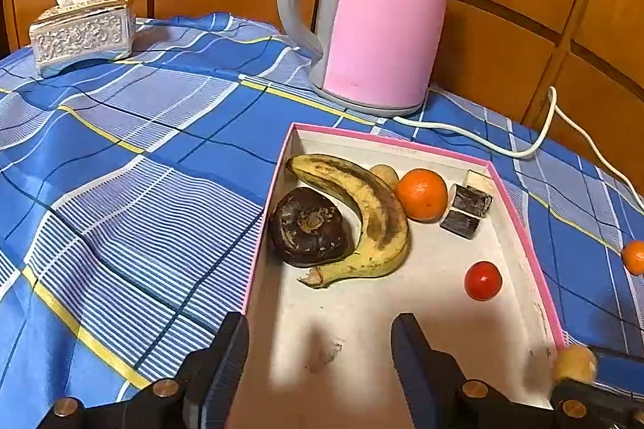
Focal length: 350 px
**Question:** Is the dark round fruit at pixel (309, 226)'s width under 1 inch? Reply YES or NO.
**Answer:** NO

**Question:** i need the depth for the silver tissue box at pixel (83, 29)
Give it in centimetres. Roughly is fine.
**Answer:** 37 centimetres

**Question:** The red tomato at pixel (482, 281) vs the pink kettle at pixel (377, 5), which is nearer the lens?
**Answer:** The red tomato

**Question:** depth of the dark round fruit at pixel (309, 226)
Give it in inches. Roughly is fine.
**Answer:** 8 inches

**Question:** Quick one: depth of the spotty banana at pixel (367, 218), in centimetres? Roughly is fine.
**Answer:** 23 centimetres

